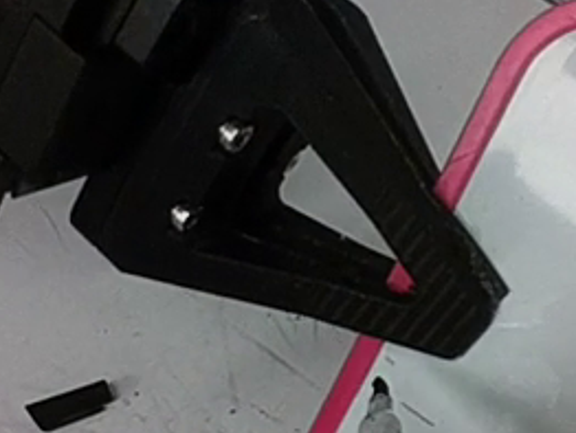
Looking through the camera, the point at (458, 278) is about 144 mm away.
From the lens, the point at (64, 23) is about 122 mm away.
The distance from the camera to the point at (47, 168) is 138 mm.
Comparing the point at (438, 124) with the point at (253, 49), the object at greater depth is the point at (438, 124).
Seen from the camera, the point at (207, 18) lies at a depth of 130 mm.
